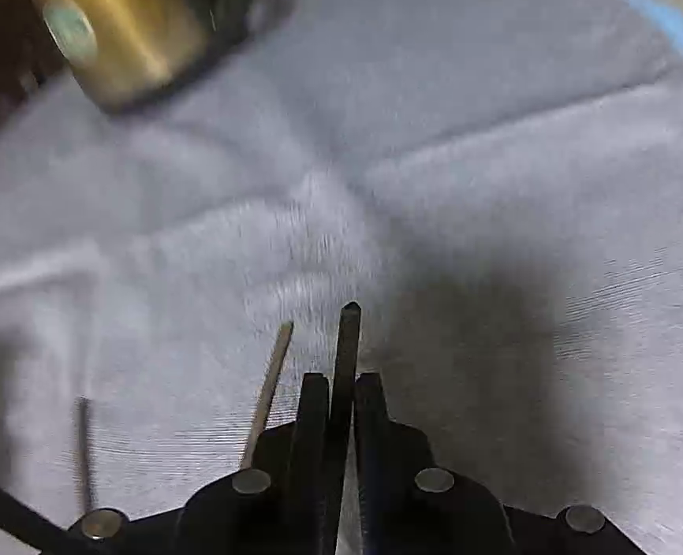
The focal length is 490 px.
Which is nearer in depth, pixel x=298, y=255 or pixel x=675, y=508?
Pixel x=675, y=508

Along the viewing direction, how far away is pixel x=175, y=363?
Approx. 224 mm

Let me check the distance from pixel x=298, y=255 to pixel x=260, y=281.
Approx. 22 mm

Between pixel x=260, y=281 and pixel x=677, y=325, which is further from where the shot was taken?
Pixel x=260, y=281

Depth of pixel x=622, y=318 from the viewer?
Approx. 168 mm

